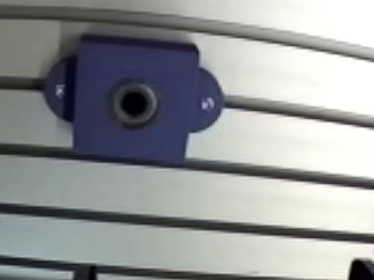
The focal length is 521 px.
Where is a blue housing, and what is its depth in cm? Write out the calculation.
Position in the image: (96, 119)
Edge pixels: (42, 89), (223, 107)
Size in pixels = sqrt((223 - 42)**2 + (107 - 89)**2) = 182 px
True size ~ 12.0 cm
Distance = focal length * true size / size in pixels = 521 * 12.0 / 182 = 34.4 cm
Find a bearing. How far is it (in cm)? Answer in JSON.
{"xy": [119, 101], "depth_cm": 32.0}
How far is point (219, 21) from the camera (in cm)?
31.4
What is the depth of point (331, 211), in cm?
38.8
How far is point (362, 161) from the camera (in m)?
0.36
